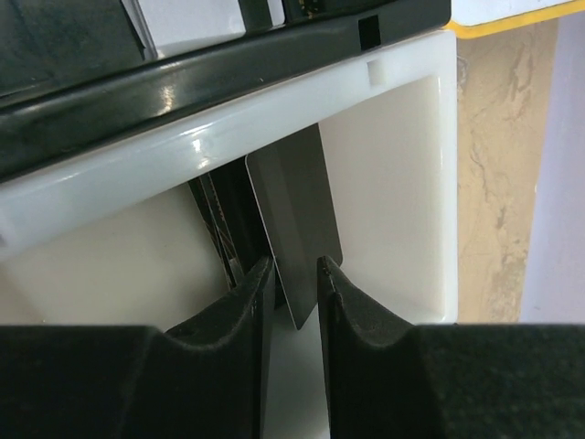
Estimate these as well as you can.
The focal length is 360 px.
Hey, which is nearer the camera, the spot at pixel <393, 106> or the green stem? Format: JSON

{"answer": null}

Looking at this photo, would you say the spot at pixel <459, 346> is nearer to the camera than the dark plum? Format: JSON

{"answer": null}

